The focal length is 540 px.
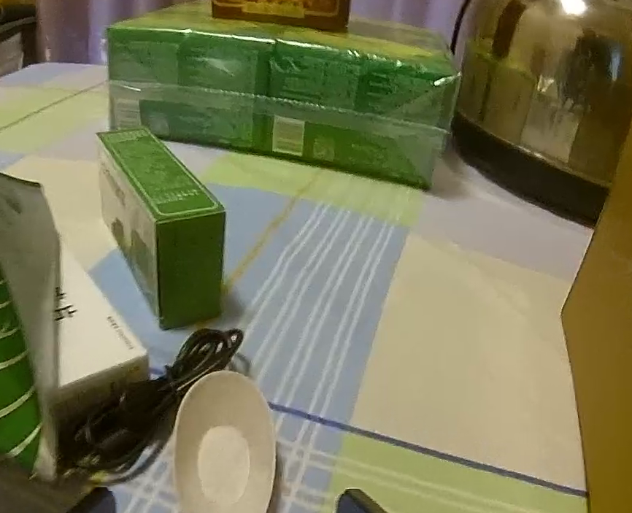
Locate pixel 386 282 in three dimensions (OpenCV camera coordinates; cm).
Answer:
(3.7, 1.3, 28.8)

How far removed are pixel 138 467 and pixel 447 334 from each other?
15.8 cm

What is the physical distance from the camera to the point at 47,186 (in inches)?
13.25

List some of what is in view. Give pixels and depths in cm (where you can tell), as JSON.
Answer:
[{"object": "black cable", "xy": [152, 403]}, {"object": "white spoon", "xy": [224, 455], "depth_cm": 17.1}, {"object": "small green carton", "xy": [165, 228], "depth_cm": 20.6}, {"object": "steel kettle", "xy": [570, 76], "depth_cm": 39.8}]

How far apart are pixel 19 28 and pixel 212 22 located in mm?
1199

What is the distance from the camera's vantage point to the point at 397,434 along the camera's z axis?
7.84 inches

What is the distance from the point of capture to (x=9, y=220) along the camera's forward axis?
173 millimetres

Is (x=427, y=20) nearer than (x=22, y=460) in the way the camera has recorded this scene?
No

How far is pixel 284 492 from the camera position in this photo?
0.554 feet

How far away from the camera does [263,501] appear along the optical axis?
0.158 metres

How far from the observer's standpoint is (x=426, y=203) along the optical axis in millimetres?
383

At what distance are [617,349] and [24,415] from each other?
22.1 cm

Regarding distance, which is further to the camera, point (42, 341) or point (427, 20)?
point (427, 20)

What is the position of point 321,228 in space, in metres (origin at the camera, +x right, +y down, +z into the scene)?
(0.003, -0.017, 0.328)

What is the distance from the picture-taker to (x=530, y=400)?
22.8 cm

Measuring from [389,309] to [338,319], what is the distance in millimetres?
29

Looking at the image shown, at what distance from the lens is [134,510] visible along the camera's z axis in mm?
152

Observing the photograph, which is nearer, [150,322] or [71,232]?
[150,322]
